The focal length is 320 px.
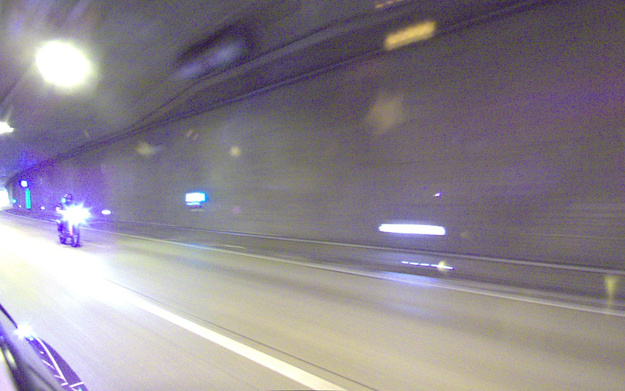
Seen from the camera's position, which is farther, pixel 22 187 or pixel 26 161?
pixel 22 187

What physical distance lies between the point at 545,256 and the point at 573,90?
283cm

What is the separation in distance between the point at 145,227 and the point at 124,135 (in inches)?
214

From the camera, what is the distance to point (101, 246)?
10.5 metres

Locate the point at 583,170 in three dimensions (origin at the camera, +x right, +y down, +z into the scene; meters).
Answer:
(4.64, -0.39, 5.46)

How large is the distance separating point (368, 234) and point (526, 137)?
3897 millimetres

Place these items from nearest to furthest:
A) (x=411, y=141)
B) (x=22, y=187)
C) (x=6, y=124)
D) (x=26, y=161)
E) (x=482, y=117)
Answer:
(x=482, y=117) < (x=411, y=141) < (x=6, y=124) < (x=26, y=161) < (x=22, y=187)

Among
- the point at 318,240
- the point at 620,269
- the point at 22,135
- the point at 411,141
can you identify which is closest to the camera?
the point at 620,269

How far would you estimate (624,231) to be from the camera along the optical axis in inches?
205

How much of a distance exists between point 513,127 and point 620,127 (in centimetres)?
145

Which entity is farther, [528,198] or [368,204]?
[368,204]

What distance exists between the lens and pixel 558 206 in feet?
18.8

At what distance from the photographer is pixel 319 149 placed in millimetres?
9026

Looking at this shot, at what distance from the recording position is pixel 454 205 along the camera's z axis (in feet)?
22.4

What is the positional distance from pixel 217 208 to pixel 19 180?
164ft

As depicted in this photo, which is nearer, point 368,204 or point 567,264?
point 567,264

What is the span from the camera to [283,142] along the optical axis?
9.98m

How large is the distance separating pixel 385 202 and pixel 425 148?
1535 millimetres

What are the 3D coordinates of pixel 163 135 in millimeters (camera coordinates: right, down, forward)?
(-6570, -2606, 14822)

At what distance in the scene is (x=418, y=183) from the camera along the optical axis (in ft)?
24.0

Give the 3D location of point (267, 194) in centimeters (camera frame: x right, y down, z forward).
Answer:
(-130, -1, 1054)

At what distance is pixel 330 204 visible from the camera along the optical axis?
8.92m

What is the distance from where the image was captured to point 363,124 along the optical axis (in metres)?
8.19
